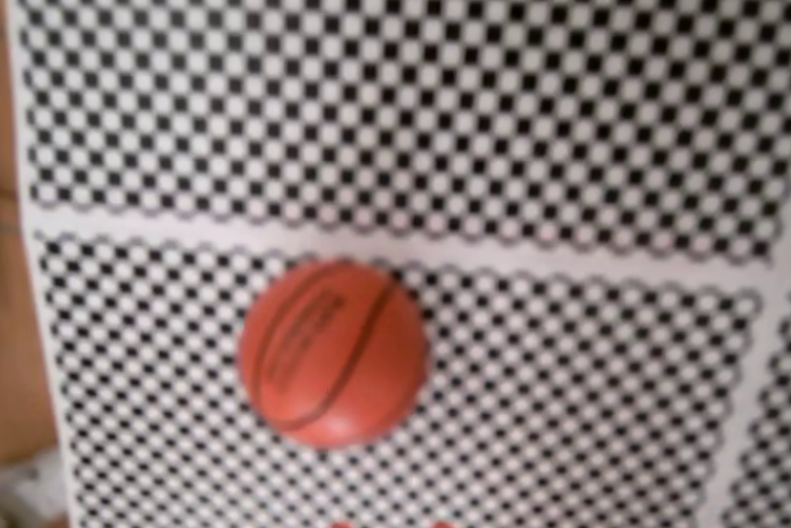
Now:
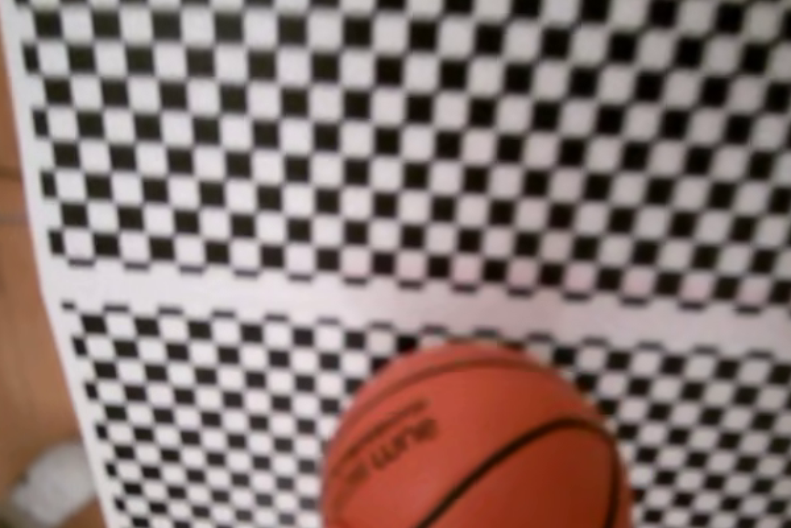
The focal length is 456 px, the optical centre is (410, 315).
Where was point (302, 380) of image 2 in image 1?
[189, 291]
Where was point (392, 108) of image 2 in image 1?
[236, 105]
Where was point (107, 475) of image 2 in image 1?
[56, 363]
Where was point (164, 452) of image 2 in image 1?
[95, 345]
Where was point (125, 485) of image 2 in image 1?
[68, 372]
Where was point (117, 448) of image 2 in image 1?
[64, 341]
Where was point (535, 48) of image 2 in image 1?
[319, 70]
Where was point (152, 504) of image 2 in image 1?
[86, 389]
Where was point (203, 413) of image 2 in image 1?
[122, 315]
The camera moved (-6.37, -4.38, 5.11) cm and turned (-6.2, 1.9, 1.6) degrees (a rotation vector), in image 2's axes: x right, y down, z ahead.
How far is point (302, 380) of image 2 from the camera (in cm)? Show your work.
Match in image 1: (189, 291)
Lens distortion: small
With the camera's turn undone = (189, 291) rotated by (6.2, -1.9, -1.6) degrees = (166, 247)
Parallax in x = 166 - 302 = -136 px
Pixels from centre = 166 - 410 = -244 px
Depth = (focal length · move right - pixels from centre · move ahead) / parallax = (456 · (-6.37) - (-244) · 5.11) / (-136) = (-2904.72 - (-1246.84)) / (-136) = -1657.88 / (-136) = 12.2 cm
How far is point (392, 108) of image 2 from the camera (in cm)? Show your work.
Match in image 1: (236, 105)
Lens distortion: small
With the camera's turn undone = (236, 105) rotated by (6.2, -1.9, -1.6) degrees = (201, 44)
Parallax in x = 201 - 392 = -191 px
Pixels from centre = 201 - 410 = -209 px
Depth = (focal length · move right - pixels from centre · move ahead) / parallax = (456 · (-6.37) - (-209) · 5.11) / (-191) = (-2904.72 - (-1067.99)) / (-191) = -1836.73 / (-191) = 9.6 cm
